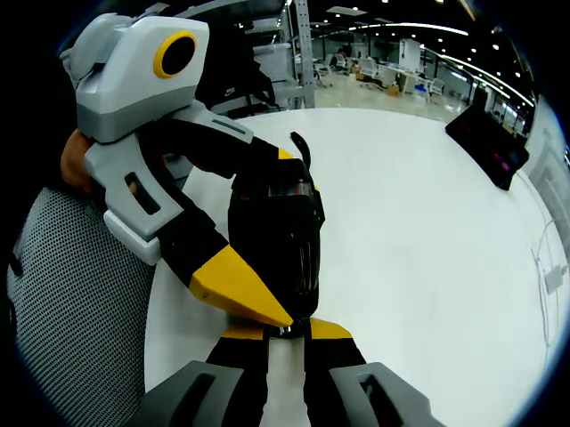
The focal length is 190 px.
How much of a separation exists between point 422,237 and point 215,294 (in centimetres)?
19.0

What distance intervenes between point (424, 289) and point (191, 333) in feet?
0.671

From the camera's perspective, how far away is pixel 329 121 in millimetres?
326

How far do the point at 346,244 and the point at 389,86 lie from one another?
412.2 centimetres

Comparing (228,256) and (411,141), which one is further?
(411,141)

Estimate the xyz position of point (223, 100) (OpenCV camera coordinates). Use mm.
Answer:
(-360, -706, 846)

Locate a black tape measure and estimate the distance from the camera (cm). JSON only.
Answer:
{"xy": [272, 227], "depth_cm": 8.5}

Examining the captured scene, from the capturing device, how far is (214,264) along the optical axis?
71 mm

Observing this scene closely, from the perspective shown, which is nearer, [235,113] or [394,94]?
[235,113]

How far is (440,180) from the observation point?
205 millimetres

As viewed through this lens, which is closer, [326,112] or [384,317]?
[384,317]

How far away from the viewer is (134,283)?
0.152m

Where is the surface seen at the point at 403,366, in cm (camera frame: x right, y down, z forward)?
(8.9, 10.9, 9.3)

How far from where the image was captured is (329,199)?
193mm

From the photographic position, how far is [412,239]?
0.157 metres

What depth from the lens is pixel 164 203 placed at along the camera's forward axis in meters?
0.072

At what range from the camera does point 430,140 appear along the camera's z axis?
27.8cm

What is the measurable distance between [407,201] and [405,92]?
428.9 centimetres
